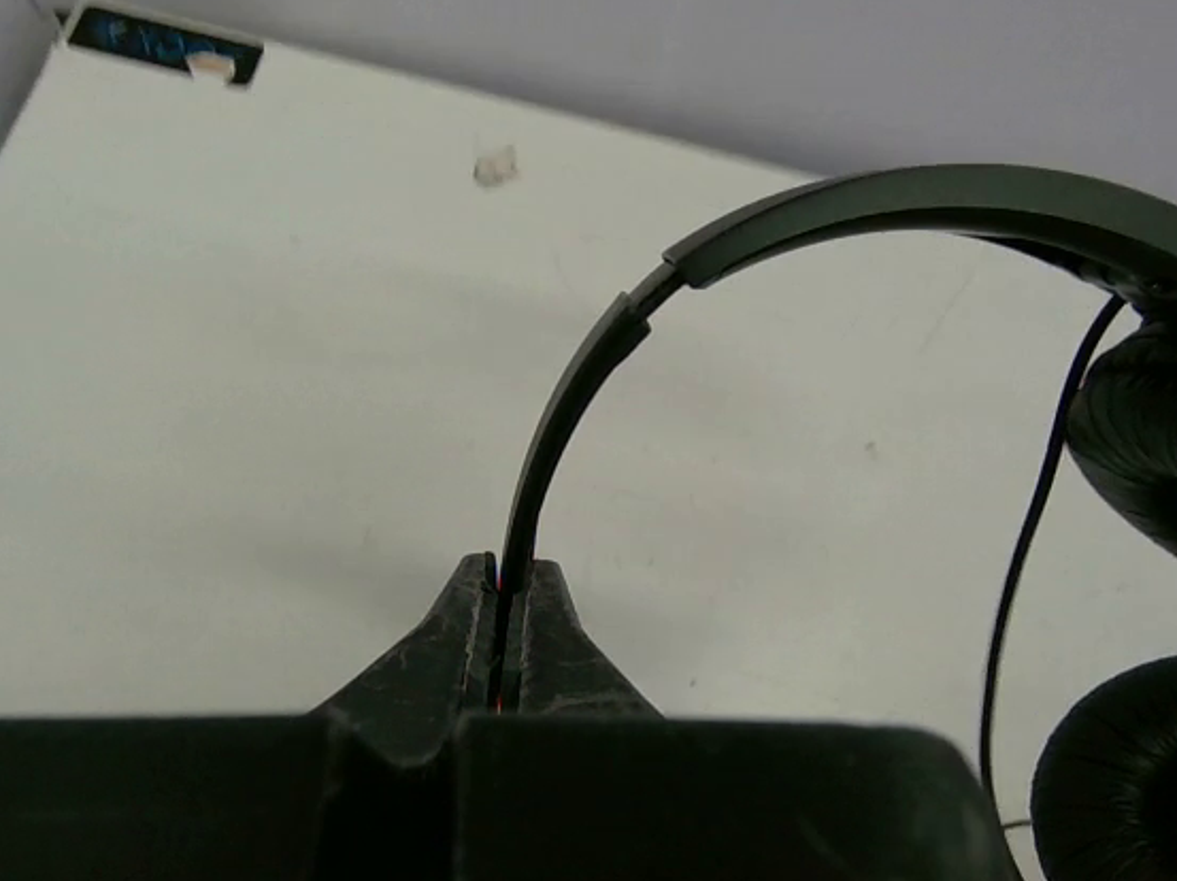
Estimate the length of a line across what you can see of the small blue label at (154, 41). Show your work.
True size ≈ 11.0 cm
Endpoints: (77, 23), (257, 67)
Size in pixels = sqrt((257 - 77)^2 + (67 - 23)^2) = 185 px
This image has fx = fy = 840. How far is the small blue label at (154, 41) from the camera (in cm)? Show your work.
Depth = focal length * true size / size in pixels = 840 * 11.0 / 185 = 49.9 cm
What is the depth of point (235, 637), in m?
0.393
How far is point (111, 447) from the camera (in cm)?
41.5
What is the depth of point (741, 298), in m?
0.477
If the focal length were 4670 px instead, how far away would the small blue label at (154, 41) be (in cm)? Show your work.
Depth = focal length * true size / size in pixels = 4670 * 11.0 / 185 = 277.7 cm
